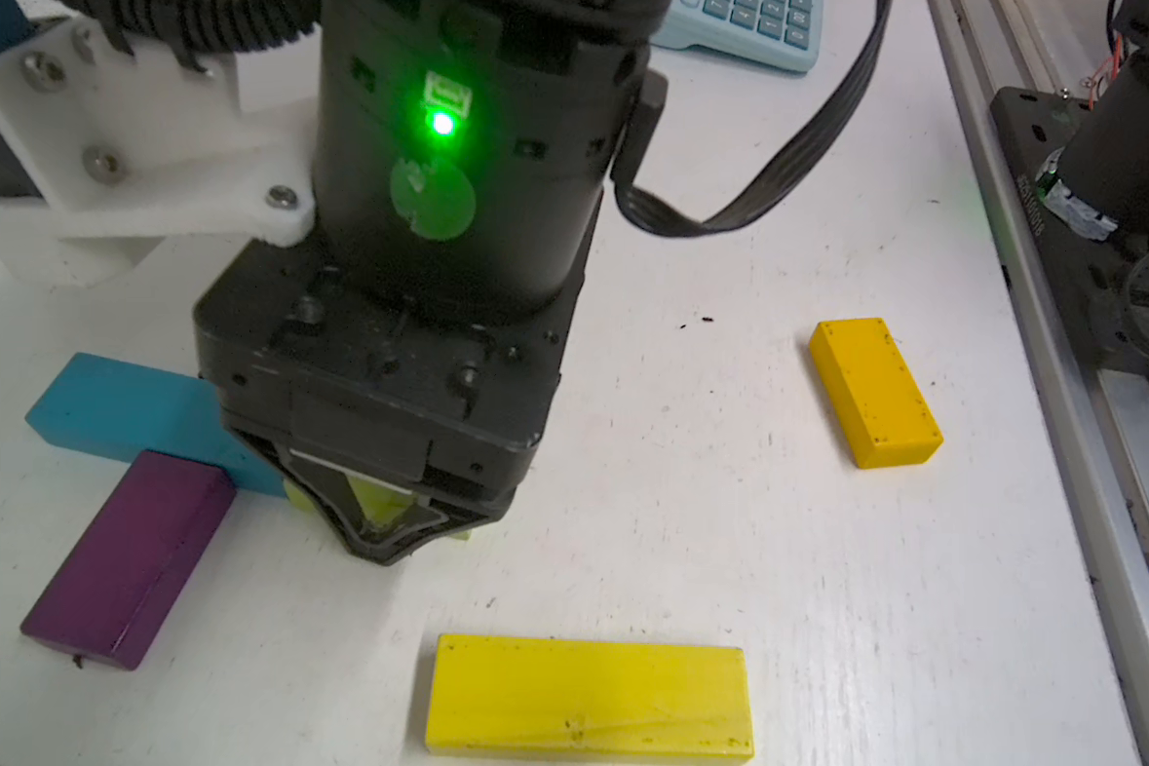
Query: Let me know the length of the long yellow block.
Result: The estimated length of the long yellow block is 9.0 cm.
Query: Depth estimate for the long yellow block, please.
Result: The distance between the lens and the long yellow block is 18.2 cm.
